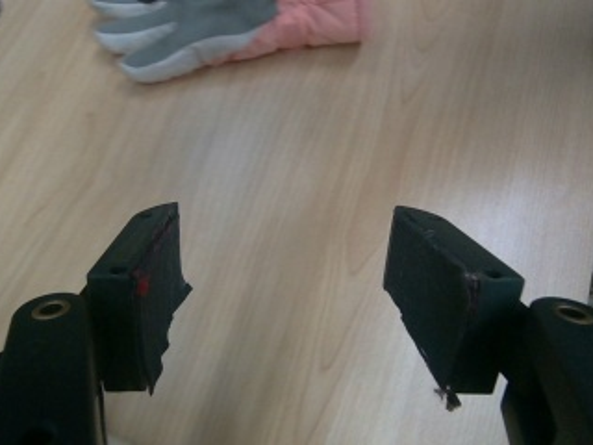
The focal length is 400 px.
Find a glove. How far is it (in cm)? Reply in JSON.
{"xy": [178, 36], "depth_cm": 28.9}
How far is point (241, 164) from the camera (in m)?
0.279
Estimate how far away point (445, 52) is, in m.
0.288
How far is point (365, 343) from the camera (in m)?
0.229
